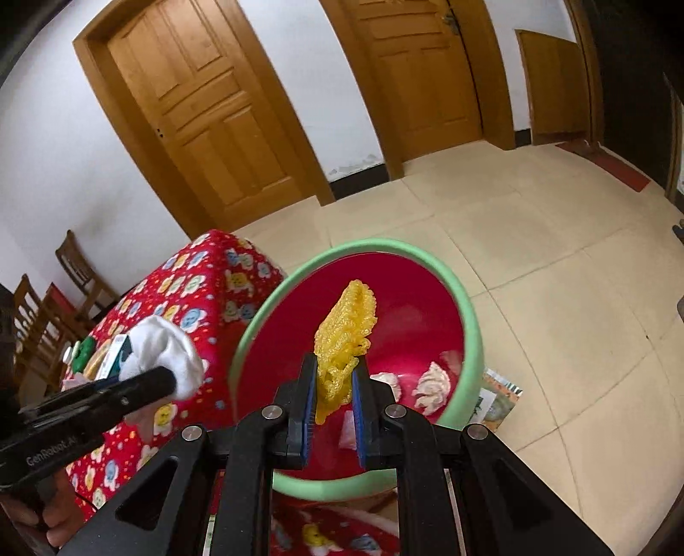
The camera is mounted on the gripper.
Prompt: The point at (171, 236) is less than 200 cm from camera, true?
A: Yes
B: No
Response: A: Yes

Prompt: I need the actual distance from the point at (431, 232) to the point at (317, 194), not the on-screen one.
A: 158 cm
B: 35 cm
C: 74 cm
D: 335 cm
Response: C: 74 cm

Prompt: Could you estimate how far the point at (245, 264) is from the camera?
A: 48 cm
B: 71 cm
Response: A: 48 cm

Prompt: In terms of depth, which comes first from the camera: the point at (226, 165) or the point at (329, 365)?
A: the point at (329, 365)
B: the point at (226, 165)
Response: A: the point at (329, 365)

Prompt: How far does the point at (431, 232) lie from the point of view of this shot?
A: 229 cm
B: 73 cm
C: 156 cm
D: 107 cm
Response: D: 107 cm

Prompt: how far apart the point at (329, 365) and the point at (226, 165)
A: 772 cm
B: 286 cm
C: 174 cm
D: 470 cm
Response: C: 174 cm

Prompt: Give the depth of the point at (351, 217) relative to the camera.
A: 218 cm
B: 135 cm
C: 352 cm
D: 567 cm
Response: B: 135 cm

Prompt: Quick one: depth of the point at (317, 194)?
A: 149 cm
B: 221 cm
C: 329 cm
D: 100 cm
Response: A: 149 cm

